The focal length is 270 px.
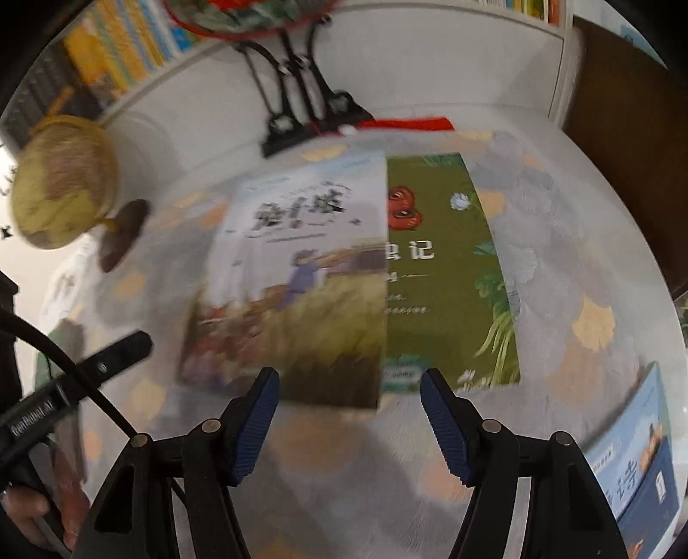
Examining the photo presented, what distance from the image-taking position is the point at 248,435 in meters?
0.076

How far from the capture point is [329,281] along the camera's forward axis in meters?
0.194

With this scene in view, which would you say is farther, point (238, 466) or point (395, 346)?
point (395, 346)

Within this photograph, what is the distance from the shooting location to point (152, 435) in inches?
6.60

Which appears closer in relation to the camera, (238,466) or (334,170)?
(238,466)

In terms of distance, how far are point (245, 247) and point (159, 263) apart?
125 millimetres

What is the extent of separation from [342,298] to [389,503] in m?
0.143

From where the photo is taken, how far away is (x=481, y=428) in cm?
7.0

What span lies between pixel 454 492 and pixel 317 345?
13.4 centimetres

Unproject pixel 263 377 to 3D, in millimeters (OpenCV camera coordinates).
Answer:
(-35, 30, 104)

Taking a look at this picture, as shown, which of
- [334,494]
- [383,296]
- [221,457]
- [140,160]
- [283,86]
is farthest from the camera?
[140,160]

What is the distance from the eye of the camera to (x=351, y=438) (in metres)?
0.151

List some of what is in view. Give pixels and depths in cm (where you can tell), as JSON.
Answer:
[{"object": "black ornament stand", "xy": [310, 102], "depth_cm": 25.4}, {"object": "pale illustrated book", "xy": [301, 275], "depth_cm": 20.2}, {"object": "globe", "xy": [60, 185]}, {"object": "green book", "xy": [447, 267], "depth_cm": 18.0}]

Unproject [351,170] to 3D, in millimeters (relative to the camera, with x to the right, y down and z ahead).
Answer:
(5, -138, 247)

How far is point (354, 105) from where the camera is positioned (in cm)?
27.4

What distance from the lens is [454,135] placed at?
0.253 metres

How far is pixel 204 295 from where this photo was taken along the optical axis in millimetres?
213

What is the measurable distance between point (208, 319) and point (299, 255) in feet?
0.309
